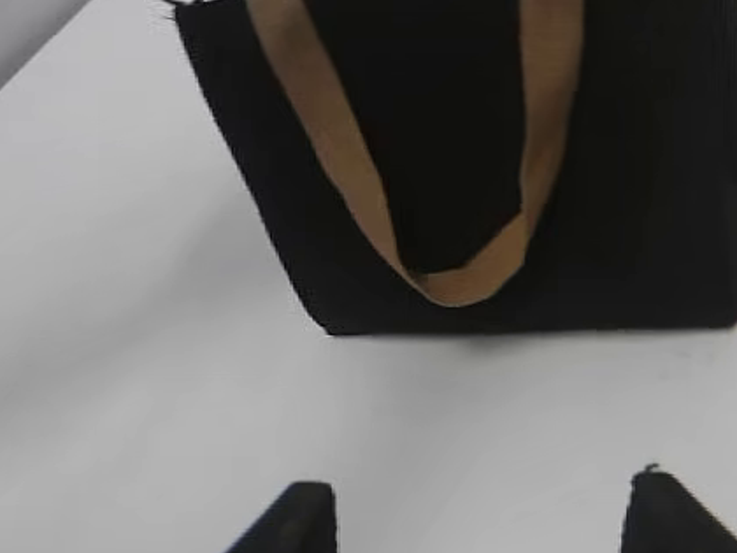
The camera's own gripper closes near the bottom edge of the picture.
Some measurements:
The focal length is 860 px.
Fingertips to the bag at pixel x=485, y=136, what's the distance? Roughly 29.5 cm.
